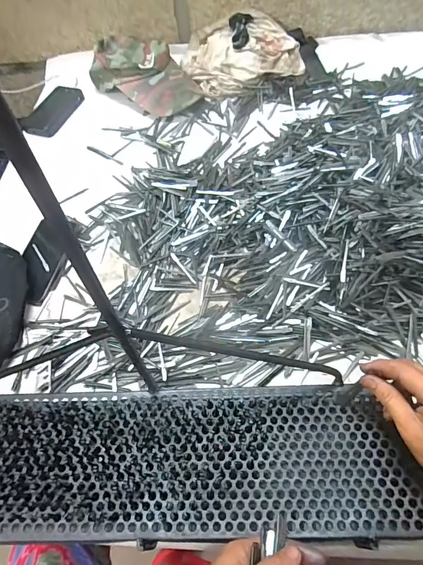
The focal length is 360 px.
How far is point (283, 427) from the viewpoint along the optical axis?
403 mm

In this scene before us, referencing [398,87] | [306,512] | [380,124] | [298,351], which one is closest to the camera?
[306,512]

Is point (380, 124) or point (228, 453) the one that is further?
point (380, 124)

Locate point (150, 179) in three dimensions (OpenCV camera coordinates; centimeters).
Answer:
(-12.1, -20.4, 72.4)

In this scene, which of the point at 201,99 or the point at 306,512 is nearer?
the point at 306,512

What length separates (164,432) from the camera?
1.326 ft

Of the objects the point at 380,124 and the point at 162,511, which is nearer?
the point at 162,511

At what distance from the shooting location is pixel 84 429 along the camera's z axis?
1.338ft

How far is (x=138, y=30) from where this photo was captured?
97.7 cm

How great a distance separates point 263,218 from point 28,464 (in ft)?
1.524

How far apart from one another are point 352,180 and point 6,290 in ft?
1.866

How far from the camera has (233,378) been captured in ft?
1.630

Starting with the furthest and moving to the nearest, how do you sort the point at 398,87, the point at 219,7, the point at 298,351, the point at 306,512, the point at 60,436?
the point at 219,7 → the point at 398,87 → the point at 298,351 → the point at 60,436 → the point at 306,512

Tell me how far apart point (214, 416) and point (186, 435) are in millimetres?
37

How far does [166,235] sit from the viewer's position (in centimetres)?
63.9

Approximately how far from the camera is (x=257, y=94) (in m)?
0.839

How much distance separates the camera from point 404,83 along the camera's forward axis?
801mm

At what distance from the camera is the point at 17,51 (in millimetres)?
1069

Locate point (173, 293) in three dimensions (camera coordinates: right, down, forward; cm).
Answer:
(-6.1, 1.8, 58.7)

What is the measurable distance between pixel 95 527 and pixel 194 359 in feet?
0.732

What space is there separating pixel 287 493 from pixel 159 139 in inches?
27.99

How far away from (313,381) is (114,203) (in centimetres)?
48.4

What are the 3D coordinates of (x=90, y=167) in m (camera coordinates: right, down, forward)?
(-0.254, -0.241, 0.764)
